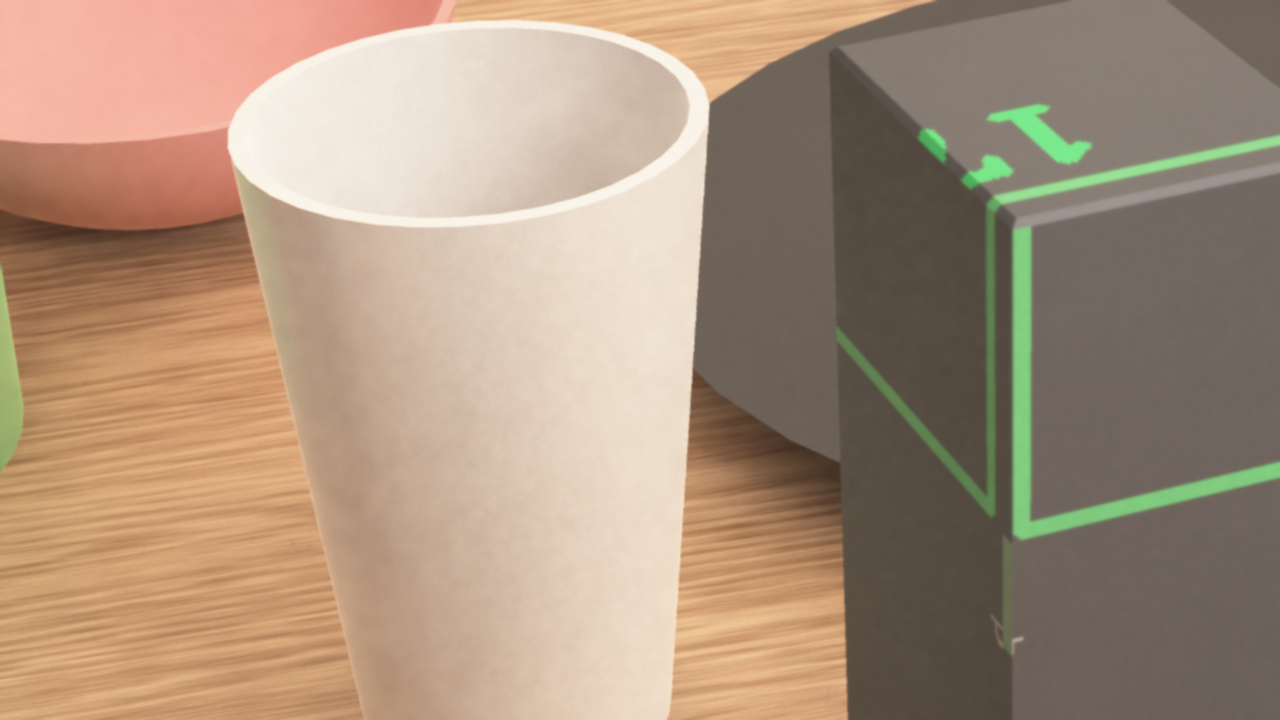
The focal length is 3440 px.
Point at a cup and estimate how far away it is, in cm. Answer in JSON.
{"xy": [488, 354], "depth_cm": 53.3}
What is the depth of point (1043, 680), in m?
0.371
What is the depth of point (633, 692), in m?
0.585
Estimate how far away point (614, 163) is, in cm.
58.5
